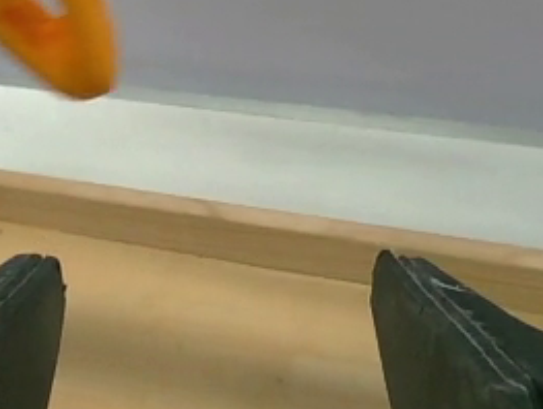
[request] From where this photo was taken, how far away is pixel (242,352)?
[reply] 21 inches
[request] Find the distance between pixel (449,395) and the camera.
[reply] 4 inches
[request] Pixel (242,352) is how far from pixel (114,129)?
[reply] 10 inches
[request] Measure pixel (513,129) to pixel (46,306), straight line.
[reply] 24 inches
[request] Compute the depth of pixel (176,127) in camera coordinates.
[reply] 28 inches
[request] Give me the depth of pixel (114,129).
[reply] 28 inches
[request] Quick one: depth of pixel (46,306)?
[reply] 5 inches
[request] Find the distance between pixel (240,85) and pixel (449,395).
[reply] 25 inches
